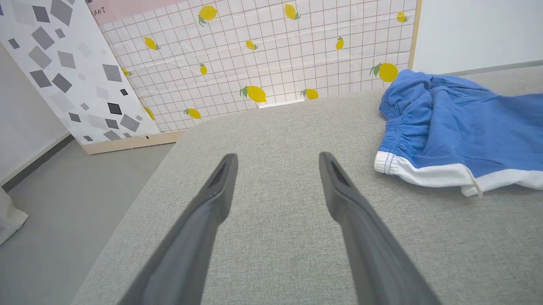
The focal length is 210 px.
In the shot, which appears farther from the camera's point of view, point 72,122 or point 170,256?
point 72,122

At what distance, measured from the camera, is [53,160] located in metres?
1.41

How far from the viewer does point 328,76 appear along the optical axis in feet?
3.00

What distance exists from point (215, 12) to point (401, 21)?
0.71 meters

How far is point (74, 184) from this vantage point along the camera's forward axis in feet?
3.62

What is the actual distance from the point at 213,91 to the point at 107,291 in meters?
0.88

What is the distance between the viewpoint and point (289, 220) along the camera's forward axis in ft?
0.76

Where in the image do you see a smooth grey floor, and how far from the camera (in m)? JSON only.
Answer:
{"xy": [64, 203], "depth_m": 0.996}

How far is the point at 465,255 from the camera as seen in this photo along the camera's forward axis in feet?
0.55

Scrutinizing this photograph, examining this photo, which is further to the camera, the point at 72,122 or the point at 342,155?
the point at 72,122

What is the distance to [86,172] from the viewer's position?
1171 millimetres

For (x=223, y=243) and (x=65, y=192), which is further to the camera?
(x=65, y=192)

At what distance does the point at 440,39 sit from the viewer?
0.95 meters

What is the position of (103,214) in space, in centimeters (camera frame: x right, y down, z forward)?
(-72.2, 30.8, 87.4)

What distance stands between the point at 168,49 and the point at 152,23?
10.9 centimetres

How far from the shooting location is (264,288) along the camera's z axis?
18.8 cm

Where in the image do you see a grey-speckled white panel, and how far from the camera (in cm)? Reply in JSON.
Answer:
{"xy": [64, 68], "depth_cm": 95.0}

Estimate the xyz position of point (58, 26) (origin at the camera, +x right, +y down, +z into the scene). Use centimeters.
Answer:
(-90.7, -50.5, 83.4)

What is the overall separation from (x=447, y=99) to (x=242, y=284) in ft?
1.14
